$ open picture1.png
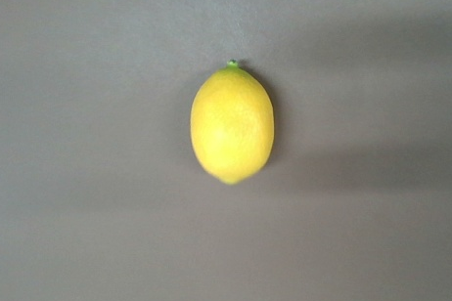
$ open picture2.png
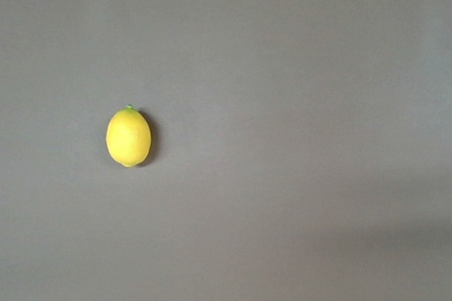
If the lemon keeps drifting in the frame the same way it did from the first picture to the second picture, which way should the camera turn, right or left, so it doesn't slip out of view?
Left.
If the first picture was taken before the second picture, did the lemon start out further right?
Yes.
